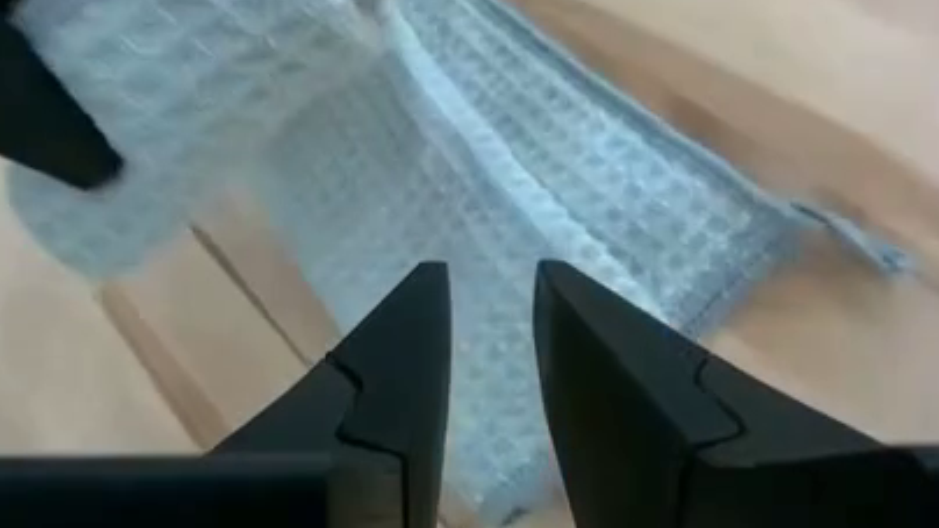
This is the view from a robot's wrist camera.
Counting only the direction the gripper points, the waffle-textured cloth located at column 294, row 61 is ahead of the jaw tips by 22mm.
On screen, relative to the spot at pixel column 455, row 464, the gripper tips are higher.
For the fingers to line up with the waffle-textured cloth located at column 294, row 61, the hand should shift 32mm to the left.
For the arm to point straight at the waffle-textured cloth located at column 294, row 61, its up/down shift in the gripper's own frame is 31mm up.
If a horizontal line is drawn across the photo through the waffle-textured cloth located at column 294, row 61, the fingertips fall below it.
